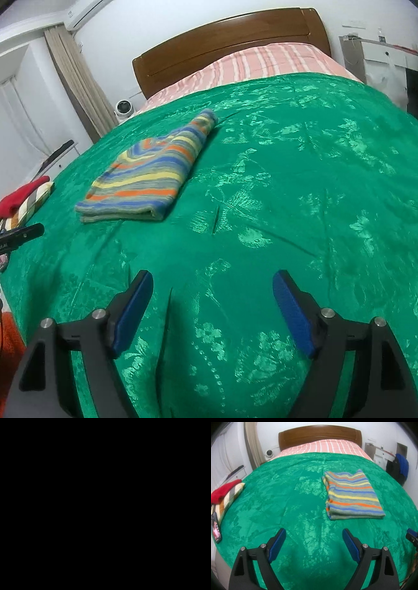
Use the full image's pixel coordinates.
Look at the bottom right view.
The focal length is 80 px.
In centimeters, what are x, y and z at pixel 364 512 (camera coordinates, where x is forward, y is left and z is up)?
(17.6, -13.5, -1.5)

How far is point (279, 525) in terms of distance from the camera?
17.5cm

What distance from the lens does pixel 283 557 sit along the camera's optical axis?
124 millimetres

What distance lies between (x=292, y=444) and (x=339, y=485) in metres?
1.67

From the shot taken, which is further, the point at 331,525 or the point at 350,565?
the point at 331,525

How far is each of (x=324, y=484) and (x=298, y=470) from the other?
206 mm

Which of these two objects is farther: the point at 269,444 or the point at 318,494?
the point at 269,444

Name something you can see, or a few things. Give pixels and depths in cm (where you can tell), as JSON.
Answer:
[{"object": "pink striped sheet", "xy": [327, 447], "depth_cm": 100.7}, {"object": "green bedspread", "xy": [283, 489], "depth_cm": 27.9}, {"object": "striped garment", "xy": [352, 494], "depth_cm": 23.0}, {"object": "phone", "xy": [215, 528]}]

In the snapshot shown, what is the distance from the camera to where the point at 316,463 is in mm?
468

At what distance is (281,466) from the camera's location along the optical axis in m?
0.50

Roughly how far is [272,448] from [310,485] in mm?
2033

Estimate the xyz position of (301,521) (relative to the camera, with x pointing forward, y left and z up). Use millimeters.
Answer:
(180, 26, -35)

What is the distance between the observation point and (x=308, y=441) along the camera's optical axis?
118.2cm

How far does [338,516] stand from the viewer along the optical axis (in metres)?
0.17

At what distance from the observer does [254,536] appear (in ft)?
0.49

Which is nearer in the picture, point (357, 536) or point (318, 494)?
point (357, 536)

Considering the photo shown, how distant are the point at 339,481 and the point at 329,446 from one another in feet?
3.76

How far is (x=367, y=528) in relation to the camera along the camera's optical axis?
0.494 ft
